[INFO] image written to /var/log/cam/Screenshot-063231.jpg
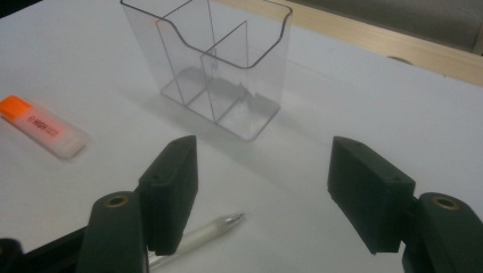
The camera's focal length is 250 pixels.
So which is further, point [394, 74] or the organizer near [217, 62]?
point [394, 74]

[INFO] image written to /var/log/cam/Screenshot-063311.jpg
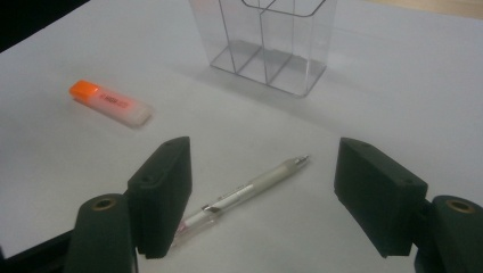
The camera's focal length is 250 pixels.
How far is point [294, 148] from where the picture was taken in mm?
218

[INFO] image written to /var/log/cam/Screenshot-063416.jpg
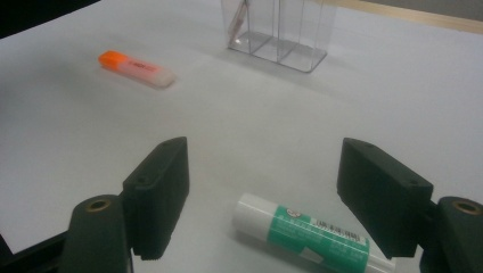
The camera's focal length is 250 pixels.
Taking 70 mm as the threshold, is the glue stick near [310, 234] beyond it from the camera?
Yes

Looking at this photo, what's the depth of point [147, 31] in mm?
396

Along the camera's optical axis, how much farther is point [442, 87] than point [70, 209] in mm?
69

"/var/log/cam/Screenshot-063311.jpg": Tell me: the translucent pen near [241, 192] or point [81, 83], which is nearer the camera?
translucent pen near [241, 192]

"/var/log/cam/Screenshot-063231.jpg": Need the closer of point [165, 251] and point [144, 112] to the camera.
point [165, 251]

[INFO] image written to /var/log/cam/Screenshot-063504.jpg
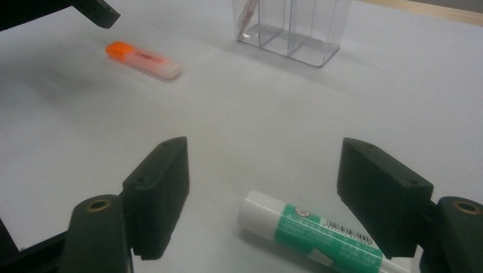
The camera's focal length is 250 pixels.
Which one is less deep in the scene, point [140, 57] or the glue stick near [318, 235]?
glue stick near [318, 235]

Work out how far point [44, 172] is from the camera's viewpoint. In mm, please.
214

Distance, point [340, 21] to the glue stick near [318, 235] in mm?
231

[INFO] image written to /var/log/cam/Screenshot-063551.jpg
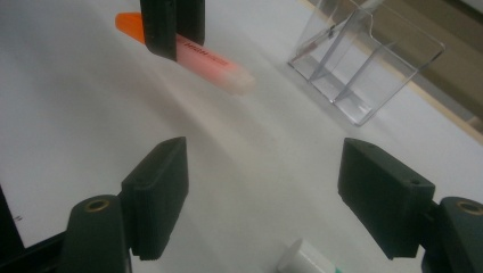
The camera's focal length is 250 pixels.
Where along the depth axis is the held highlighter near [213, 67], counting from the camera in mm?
170

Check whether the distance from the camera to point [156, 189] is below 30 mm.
No

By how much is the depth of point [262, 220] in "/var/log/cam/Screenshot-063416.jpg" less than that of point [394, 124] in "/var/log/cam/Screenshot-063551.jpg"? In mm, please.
169

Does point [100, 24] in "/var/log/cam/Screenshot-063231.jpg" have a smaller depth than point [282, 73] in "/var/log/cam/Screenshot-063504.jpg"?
No

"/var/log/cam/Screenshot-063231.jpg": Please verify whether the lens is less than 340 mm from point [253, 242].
Yes

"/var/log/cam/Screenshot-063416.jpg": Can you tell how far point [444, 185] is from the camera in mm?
190

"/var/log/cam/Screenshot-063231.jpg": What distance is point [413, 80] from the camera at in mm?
277

